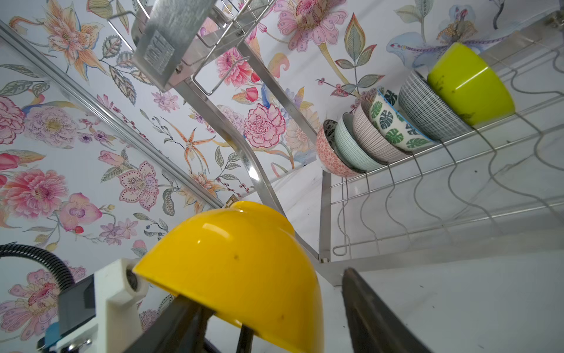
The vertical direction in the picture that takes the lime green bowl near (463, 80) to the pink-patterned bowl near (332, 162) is down.
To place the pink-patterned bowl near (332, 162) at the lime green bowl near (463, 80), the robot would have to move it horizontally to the right in the image.
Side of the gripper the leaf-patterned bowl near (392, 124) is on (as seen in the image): right
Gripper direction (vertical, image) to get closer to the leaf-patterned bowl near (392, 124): up.
